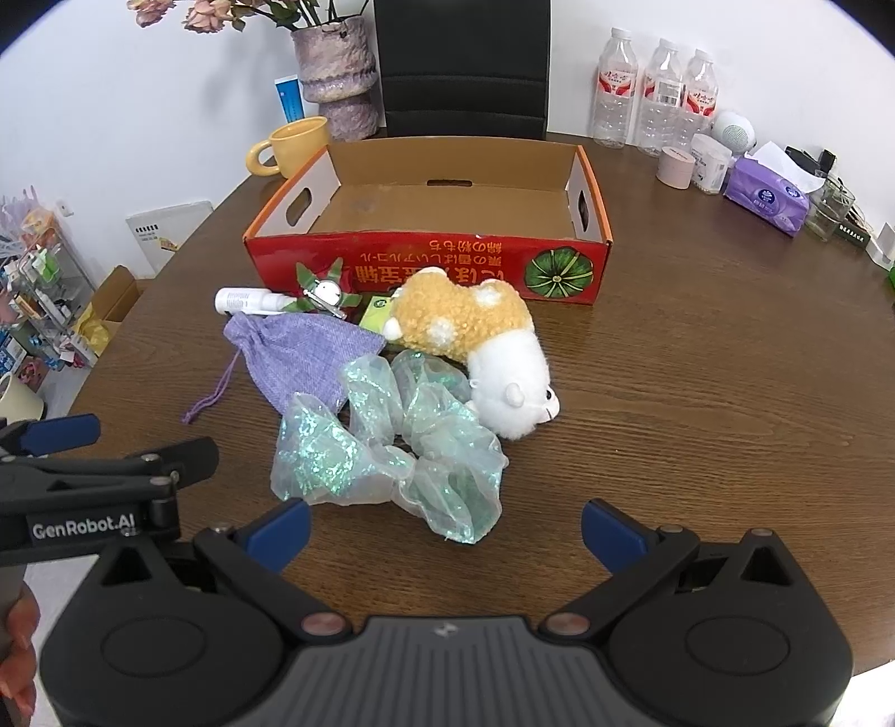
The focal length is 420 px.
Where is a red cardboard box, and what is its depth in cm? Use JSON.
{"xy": [514, 210], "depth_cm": 45.3}
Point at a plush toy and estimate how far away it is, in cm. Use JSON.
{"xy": [483, 326], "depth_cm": 28.0}
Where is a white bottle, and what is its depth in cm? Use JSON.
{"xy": [616, 71], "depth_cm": 45.3}
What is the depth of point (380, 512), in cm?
26.9
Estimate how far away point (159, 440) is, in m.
0.310
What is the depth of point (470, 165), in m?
0.468
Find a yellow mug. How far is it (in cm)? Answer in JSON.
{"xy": [300, 140], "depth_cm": 49.9}
